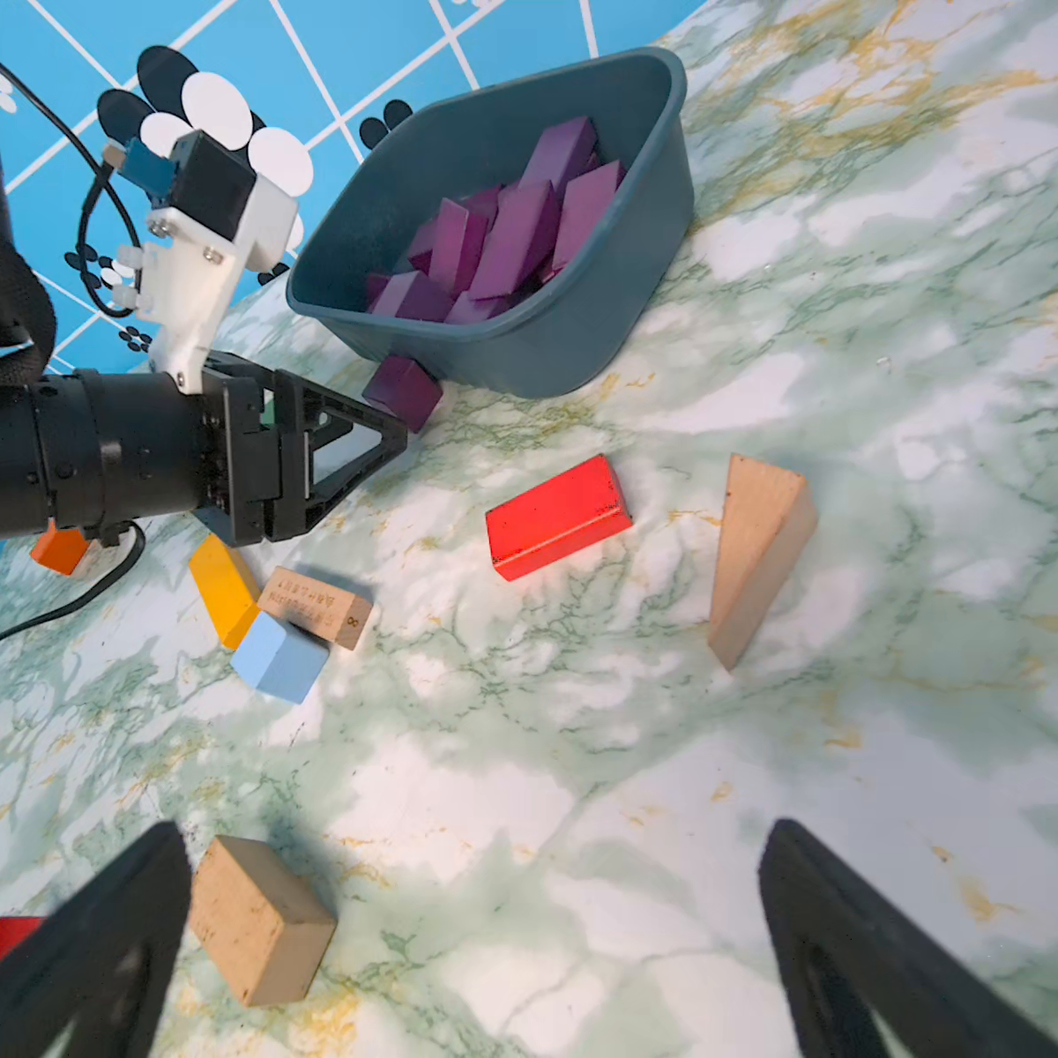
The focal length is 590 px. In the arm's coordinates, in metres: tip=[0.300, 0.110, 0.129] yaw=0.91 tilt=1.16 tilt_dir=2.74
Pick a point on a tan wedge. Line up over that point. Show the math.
Tan wedge: at (756, 559)
Going straight down, the gripper lands at: (666, 913)
Offset right in the picture ~ 0.052 m
Offset up in the picture ~ 0.083 m
Picture right, in the arm's axes = (cos(yaw), sin(yaw)) = (cos(0.91), sin(0.91)) = (0.614, 0.790)
Picture up, in the arm's axes = (-sin(yaw), cos(yaw)) = (-0.790, 0.614)
Move = offset right * picture right + offset up * picture up = 0.052 * (0.614, 0.790) + 0.083 * (-0.790, 0.614) = (-0.034, 0.092) m
Target = tip + move = (0.300, 0.110) + (-0.034, 0.092) = (0.266, 0.202) m
Length of the move = sqrt((-0.034)**2 + 0.092**2) = 0.098 m
Lined up before moving (within 0.02 m)? 0.098 >= 0.02, so no
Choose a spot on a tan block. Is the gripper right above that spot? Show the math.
Tan block: at (262, 915)
Going straight down, the gripper lands at: (666, 913)
Offset right in the picture ~ -0.142 m
Offset up in the picture ~ 0.001 m
Picture right, in the arm's axes = (cos(yaw), sin(yaw)) = (cos(0.91), sin(0.91)) = (0.614, 0.790)
Picture up, in the arm's axes = (-sin(yaw), cos(yaw)) = (-0.790, 0.614)
Move = offset right * picture right + offset up * picture up = -0.142 * (0.614, 0.790) + 0.001 * (-0.790, 0.614) = (-0.088, -0.112) m
Target = tip + move = (0.300, 0.110) + (-0.088, -0.112) = (0.212, -0.002) m
Length of the move = sqrt((-0.088)**2 + (-0.112)**2) = 0.142 m
Lined up (within 0.02 m)? 0.142 >= 0.02, so no
